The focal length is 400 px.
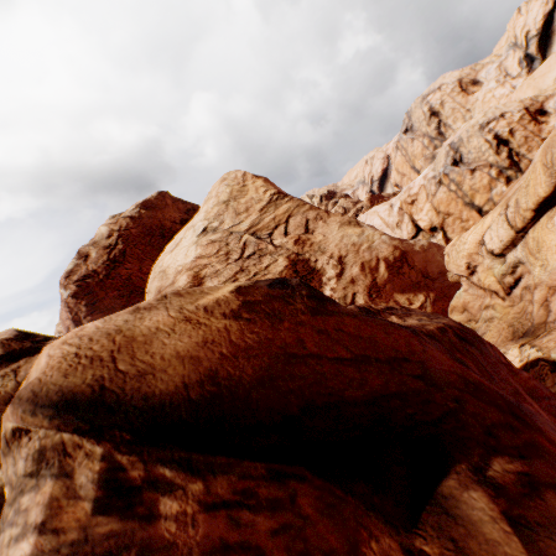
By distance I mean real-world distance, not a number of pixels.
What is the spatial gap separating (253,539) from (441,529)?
6.44ft

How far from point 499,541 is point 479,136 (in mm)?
51914

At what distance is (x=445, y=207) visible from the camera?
50357 millimetres

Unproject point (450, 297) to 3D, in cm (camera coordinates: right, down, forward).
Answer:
(1430, 162, 3162)

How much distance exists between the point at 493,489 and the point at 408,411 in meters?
1.32

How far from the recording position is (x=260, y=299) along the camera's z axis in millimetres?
6004

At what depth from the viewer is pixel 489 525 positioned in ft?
13.1

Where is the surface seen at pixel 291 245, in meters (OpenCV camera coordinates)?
(1.32, -2.85, 34.62)

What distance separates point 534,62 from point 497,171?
157 ft

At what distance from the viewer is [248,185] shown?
42138mm

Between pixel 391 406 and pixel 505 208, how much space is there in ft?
60.3

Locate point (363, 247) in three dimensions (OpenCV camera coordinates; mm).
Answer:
(7321, -2646, 32903)

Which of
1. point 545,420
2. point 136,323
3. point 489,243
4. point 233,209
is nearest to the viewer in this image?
point 136,323

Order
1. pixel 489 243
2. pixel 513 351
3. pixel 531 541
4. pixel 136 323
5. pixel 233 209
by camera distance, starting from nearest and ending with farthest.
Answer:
1. pixel 531 541
2. pixel 136 323
3. pixel 513 351
4. pixel 489 243
5. pixel 233 209

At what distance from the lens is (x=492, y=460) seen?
480 cm

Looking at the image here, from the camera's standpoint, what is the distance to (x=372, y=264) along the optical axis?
32.0 meters

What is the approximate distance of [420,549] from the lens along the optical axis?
404 centimetres

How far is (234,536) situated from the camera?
4.03 meters

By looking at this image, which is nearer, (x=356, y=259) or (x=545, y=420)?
(x=545, y=420)

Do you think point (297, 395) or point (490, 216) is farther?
point (490, 216)

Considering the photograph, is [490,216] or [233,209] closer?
[490,216]

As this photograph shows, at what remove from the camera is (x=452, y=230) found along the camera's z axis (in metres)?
50.6

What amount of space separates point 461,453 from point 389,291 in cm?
2766
